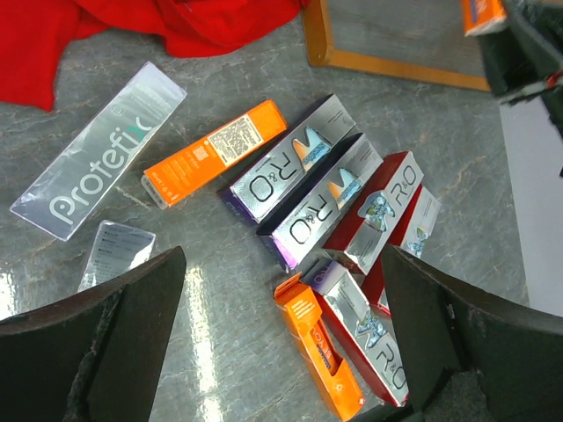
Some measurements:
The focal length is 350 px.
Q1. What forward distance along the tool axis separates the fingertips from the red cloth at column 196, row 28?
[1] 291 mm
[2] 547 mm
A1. 1

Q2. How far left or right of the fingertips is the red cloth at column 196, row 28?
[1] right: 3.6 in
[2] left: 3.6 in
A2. 2

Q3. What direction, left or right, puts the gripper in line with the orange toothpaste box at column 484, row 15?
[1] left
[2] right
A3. 2

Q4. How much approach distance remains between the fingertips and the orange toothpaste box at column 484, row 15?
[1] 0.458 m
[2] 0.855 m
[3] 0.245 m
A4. 3

